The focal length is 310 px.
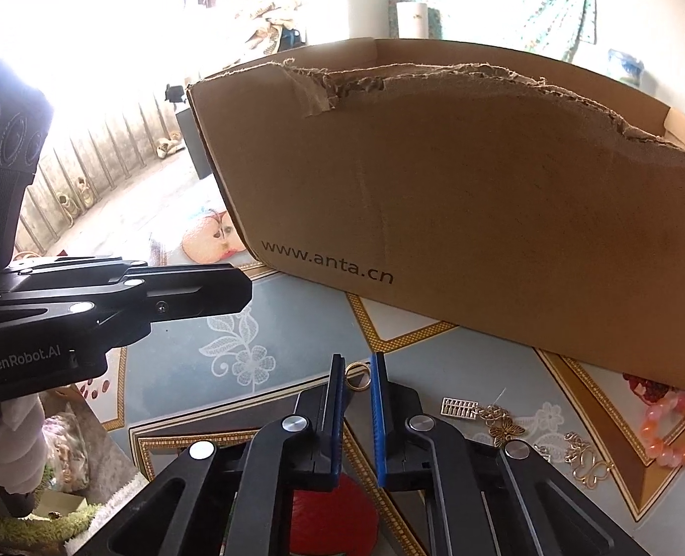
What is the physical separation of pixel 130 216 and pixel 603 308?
71.36 inches

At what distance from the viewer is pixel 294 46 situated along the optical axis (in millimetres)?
1637

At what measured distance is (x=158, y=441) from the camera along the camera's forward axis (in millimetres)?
112

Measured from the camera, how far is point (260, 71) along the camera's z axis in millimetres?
84

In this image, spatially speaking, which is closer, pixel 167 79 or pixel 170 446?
pixel 170 446

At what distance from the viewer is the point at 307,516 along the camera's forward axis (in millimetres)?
87

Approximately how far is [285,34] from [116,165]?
1.533m

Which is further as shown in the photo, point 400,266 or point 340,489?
point 400,266

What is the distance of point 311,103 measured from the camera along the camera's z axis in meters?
0.086

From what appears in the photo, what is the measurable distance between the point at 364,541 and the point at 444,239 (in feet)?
0.377

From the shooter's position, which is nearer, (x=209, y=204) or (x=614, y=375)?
(x=614, y=375)

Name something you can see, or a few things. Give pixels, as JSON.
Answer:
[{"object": "gold ring", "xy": [357, 378]}, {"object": "pink bead bracelet", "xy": [671, 426]}]

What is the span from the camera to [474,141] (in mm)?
72

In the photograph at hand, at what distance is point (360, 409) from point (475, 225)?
8.4cm

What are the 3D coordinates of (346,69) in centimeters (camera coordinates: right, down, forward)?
(0.0, -16.8, 20.5)

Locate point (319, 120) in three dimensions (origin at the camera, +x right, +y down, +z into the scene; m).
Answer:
(-0.008, -0.051, 0.090)

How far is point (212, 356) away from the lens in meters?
0.143

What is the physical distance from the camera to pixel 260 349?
0.143 m
